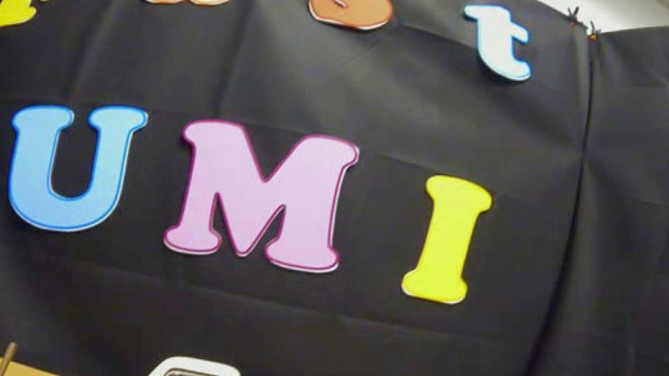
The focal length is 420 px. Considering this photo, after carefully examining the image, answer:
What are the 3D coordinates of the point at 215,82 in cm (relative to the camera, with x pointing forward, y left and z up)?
(89.4, 25.4, 28.3)

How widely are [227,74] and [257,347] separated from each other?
69.8 cm

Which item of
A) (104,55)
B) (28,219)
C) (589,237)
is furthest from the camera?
(589,237)

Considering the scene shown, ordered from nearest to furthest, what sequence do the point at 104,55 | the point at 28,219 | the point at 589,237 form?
the point at 28,219 → the point at 104,55 → the point at 589,237

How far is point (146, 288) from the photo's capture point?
2.638 feet

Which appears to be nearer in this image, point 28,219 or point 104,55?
point 28,219

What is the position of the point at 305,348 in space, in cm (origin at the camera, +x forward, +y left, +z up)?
(84.7, 6.1, -39.5)

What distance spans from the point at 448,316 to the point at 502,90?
0.686 meters

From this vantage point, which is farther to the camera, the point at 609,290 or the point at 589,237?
the point at 589,237

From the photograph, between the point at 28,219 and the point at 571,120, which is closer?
the point at 28,219

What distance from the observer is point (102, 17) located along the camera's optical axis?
862mm

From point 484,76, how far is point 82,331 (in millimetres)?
1225

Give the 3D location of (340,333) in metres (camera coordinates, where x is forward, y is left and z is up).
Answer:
(0.865, -0.018, -0.358)

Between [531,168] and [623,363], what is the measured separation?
0.607 m

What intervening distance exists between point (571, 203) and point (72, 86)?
1.306m

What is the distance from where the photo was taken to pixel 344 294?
2.880 feet

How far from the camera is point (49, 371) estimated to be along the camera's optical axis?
72.3cm

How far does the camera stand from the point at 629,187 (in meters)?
0.938

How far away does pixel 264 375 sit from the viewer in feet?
2.700

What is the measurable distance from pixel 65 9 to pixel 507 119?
1.187 m

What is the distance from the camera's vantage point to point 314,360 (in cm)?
84.6

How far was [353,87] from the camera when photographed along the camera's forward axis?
0.954m

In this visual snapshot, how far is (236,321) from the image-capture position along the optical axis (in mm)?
829
